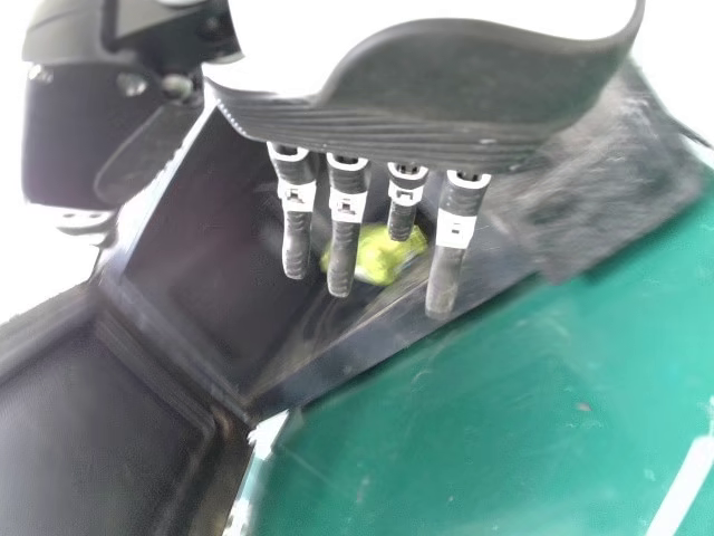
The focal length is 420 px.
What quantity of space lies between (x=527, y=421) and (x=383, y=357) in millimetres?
159

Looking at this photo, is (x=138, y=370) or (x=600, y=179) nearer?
(x=600, y=179)

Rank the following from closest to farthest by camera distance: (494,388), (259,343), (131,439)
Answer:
(494,388), (131,439), (259,343)

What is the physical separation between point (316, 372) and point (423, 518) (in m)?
0.193

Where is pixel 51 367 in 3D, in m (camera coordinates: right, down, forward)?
(-0.293, 0.092, 0.285)

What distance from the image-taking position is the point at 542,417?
7.14 inches

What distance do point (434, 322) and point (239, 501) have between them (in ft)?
0.844

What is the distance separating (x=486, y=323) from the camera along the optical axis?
27.9cm

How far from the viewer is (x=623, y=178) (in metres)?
0.183

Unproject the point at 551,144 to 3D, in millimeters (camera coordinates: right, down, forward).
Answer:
(78, -56, 185)

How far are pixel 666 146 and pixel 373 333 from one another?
23.4cm

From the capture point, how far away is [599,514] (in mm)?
123

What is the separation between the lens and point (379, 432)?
27.7 cm

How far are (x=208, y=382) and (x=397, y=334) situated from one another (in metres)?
0.240

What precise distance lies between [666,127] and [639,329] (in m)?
0.097

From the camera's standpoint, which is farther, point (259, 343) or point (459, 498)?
point (259, 343)

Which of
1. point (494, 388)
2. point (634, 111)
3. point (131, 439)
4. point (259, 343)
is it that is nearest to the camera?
point (634, 111)

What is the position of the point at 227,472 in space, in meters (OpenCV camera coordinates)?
(-0.151, 0.198, 0.346)

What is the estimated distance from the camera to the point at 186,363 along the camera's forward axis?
0.411 m

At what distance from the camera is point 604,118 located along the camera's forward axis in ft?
0.568

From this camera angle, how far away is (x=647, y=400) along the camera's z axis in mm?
142

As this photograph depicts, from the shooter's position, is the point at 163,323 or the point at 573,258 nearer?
the point at 573,258

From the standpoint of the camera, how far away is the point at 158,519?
0.270 metres
